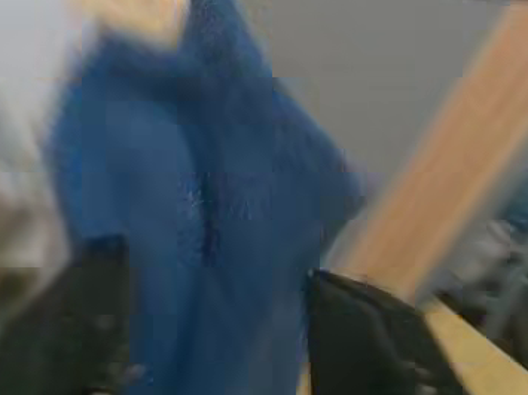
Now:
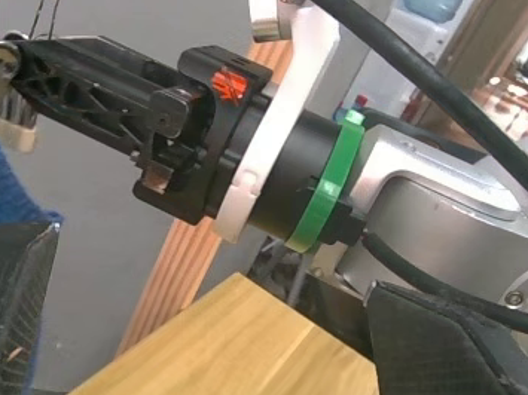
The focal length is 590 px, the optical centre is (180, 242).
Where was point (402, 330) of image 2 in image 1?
on the gripper
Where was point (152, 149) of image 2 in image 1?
moved
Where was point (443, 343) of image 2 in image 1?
on the gripper
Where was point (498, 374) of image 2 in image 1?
on the gripper
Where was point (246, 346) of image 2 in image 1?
out of view
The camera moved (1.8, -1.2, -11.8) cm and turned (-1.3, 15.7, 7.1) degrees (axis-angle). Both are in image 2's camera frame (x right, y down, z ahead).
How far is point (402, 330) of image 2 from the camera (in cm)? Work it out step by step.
Same point in image 1: it moves with the camera, so can't triangulate
Depth by eye ≈ 9.3 cm
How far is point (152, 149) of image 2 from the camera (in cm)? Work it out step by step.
Same point in image 1: it moved, so can't triangulate
Depth by eye ≈ 18.5 cm
